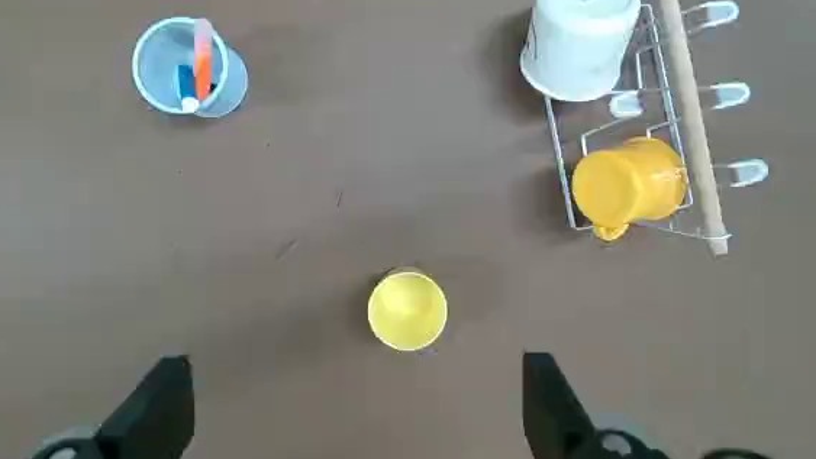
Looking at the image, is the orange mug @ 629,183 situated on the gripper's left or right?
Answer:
Easy: right.
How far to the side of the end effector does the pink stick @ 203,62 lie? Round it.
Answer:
Just about 17 centimeters left.
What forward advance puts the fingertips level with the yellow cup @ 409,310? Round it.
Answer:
Estimated 41 centimeters.
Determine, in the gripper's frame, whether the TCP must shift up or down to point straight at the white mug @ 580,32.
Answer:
It's up in the gripper's frame.
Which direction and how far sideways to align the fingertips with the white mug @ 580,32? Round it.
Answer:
It's 16 centimeters right.
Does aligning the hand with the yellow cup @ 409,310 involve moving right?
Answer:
Yes
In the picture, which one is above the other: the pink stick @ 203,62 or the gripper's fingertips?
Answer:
In the picture, the pink stick @ 203,62 is above the gripper's fingertips.
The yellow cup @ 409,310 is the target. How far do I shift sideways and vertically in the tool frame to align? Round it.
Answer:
Go 2 centimeters right and 15 centimeters down.
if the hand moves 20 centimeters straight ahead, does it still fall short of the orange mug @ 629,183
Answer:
Yes
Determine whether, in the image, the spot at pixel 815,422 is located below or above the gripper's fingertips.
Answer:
In the image, the spot at pixel 815,422 is below the gripper's fingertips.
